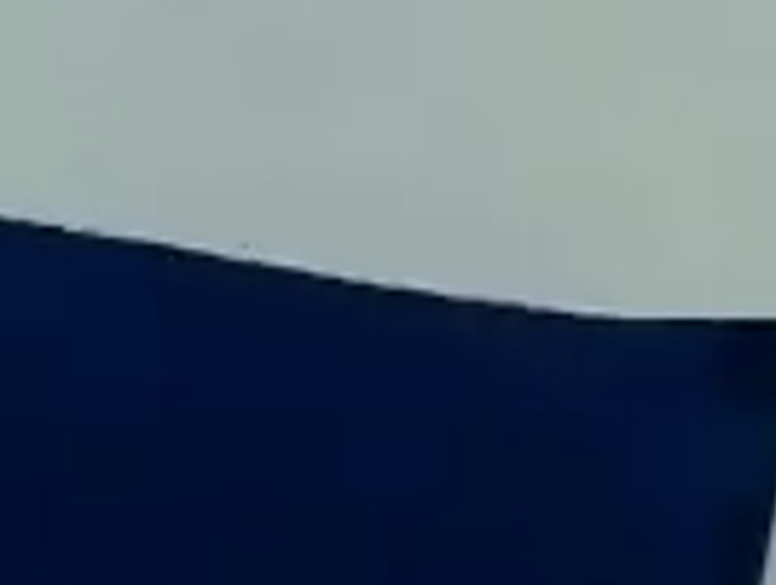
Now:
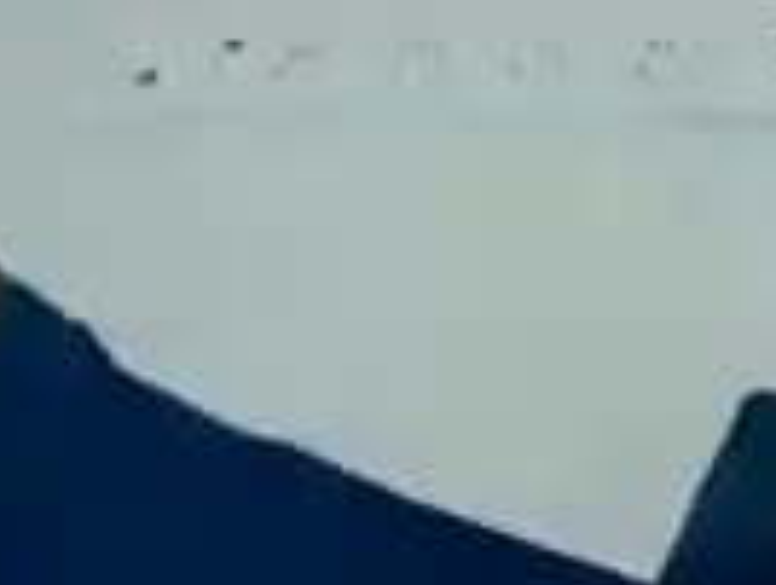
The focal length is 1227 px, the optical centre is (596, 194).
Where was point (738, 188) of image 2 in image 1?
out of view
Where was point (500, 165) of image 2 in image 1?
out of view
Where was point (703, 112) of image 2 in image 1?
out of view
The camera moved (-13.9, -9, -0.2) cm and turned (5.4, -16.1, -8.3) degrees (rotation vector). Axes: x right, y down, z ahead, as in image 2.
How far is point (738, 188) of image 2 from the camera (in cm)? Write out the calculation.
Same point in image 1: out of view, so can't triangulate
Depth ≈ 33.7 cm
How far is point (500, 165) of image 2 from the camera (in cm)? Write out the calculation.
Same point in image 1: out of view, so can't triangulate
Depth ≈ 35.7 cm
